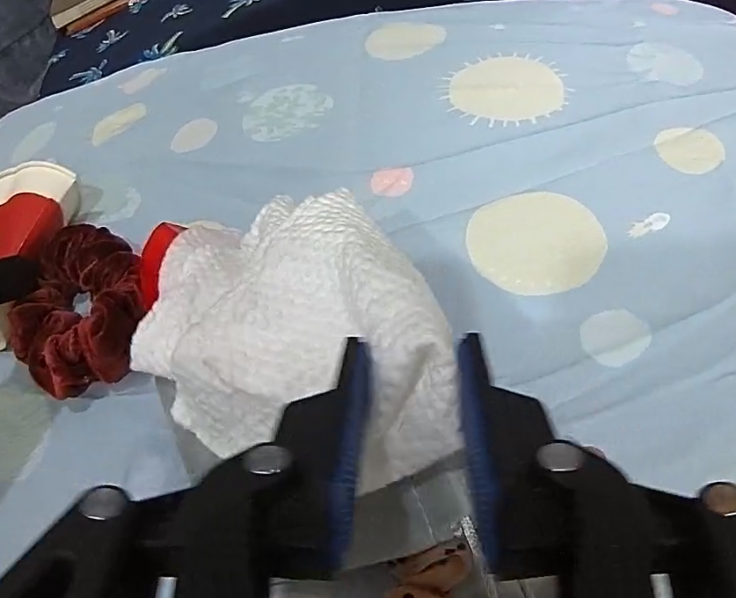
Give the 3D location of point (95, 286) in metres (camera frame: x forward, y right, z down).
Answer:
(0.206, -0.113, -0.002)

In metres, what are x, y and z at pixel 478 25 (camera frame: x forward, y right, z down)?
(0.307, 0.068, -0.171)

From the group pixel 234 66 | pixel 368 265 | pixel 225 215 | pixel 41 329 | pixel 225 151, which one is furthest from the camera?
pixel 234 66

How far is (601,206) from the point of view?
203 millimetres

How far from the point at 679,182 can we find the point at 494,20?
17.6 centimetres

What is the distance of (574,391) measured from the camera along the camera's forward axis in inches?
6.40

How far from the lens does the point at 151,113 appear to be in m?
0.326

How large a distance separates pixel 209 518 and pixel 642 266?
0.564 feet

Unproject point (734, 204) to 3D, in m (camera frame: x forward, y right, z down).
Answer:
(0.187, 0.152, -0.035)

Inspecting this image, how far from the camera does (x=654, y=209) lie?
19.6 centimetres

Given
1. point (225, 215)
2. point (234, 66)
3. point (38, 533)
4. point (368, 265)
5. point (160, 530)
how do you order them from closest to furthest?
1. point (160, 530)
2. point (368, 265)
3. point (38, 533)
4. point (225, 215)
5. point (234, 66)

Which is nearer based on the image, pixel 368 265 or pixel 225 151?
pixel 368 265

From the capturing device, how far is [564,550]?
66 mm

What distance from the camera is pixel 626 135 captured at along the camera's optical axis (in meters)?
0.224

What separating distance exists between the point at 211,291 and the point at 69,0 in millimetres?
663

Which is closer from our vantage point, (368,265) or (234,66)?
(368,265)

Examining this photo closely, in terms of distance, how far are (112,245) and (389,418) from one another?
0.506 ft

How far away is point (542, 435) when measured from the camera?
0.087m

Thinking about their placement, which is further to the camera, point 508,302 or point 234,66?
point 234,66

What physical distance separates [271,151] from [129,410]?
14.5 cm

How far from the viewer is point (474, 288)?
0.638ft

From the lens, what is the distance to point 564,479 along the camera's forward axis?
0.243 ft

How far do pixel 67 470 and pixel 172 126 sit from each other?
0.211 meters
